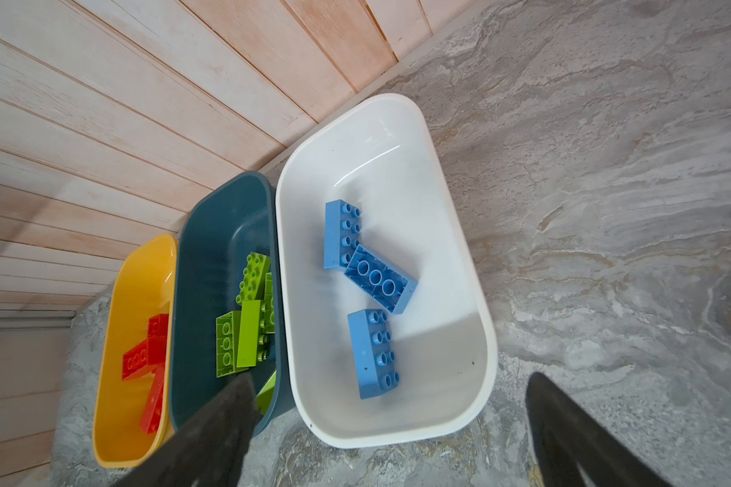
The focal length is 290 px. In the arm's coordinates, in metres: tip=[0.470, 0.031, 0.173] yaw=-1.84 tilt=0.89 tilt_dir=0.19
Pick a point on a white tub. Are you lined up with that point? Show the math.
White tub: at (367, 161)
Going straight down, the gripper lands at: (491, 353)
Offset right in the picture ≈ -0.110 m
Offset up in the picture ≈ 0.180 m
Picture right, in the arm's axes = (cos(yaw), sin(yaw)) = (cos(-1.84), sin(-1.84)) = (-0.266, -0.964)
Picture up, in the arm's axes = (-sin(yaw), cos(yaw)) = (0.964, -0.266)
Move = offset right × picture right + offset up × picture up = -0.110 × (-0.266, -0.964) + 0.180 × (0.964, -0.266) = (0.203, 0.058) m
New position = tip + move = (0.470, 0.031) + (0.203, 0.058) = (0.673, 0.089) m
Distance to move = √(0.203² + 0.058²) = 0.211 m
Lined up (within 0.02 m)? 0.211 ≥ 0.02, so no
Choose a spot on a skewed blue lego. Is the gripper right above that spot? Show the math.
Skewed blue lego: at (379, 377)
Going straight down, the gripper lands at: (491, 353)
Offset right in the picture ≈ -0.082 m
Offset up in the picture ≈ -0.018 m
Picture right, in the arm's axes = (cos(yaw), sin(yaw)) = (cos(-1.84), sin(-1.84)) = (-0.266, -0.964)
Picture up, in the arm's axes = (-sin(yaw), cos(yaw)) = (0.964, -0.266)
Move = offset right × picture right + offset up × picture up = -0.082 × (-0.266, -0.964) + (-0.018) × (0.964, -0.266) = (0.004, 0.084) m
New position = tip + move = (0.470, 0.031) + (0.004, 0.084) = (0.474, 0.115) m
Distance to move = √(0.004² + 0.084²) = 0.084 m
Lined up (within 0.02 m)? 0.084 ≥ 0.02, so no
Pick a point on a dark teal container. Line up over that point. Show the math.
Dark teal container: at (228, 228)
Going straight down, the gripper lands at: (491, 353)
Offset right in the picture ≈ -0.326 m
Offset up in the picture ≈ 0.136 m
Picture right, in the arm's axes = (cos(yaw), sin(yaw)) = (cos(-1.84), sin(-1.84)) = (-0.266, -0.964)
Picture up, in the arm's axes = (-sin(yaw), cos(yaw)) = (0.964, -0.266)
Move = offset right × picture right + offset up × picture up = -0.326 × (-0.266, -0.964) + 0.136 × (0.964, -0.266) = (0.218, 0.278) m
New position = tip + move = (0.470, 0.031) + (0.218, 0.278) = (0.688, 0.309) m
Distance to move = √(0.218² + 0.278²) = 0.353 m
Lined up before the move (within 0.02 m)? 0.353 ≥ 0.02, so no
